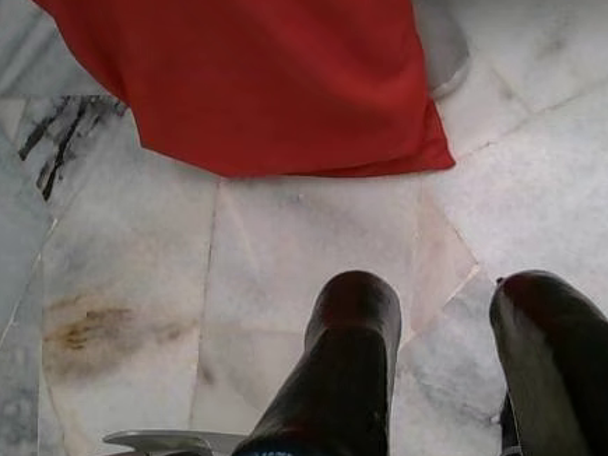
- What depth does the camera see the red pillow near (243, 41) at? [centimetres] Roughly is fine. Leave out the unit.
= 47
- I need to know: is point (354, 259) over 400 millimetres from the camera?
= yes
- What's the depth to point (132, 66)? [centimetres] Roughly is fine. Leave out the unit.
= 56
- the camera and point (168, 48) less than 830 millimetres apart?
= yes
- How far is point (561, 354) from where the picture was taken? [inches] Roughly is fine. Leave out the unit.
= 3
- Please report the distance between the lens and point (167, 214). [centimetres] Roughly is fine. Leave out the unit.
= 79
